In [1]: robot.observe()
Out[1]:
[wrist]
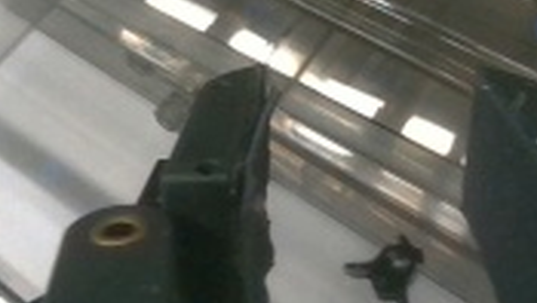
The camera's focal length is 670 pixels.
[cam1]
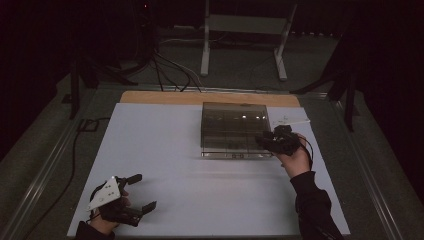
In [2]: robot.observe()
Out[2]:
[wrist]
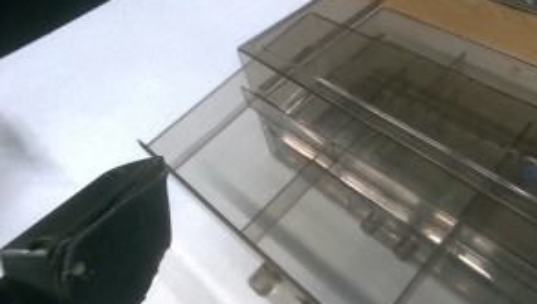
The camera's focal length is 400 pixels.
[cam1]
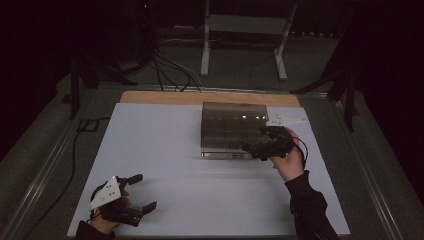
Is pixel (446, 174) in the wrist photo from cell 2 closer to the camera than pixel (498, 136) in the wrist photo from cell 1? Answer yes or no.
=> no
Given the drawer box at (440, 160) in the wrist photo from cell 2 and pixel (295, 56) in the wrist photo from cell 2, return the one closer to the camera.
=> the drawer box at (440, 160) in the wrist photo from cell 2
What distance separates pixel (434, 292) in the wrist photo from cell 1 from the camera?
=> ~206 millimeters
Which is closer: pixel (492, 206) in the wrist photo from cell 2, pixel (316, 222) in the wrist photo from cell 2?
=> pixel (492, 206) in the wrist photo from cell 2
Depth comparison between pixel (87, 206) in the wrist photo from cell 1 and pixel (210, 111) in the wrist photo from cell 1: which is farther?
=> pixel (87, 206) in the wrist photo from cell 1
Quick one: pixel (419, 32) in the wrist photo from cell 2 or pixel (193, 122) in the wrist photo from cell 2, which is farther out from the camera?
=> pixel (419, 32) in the wrist photo from cell 2
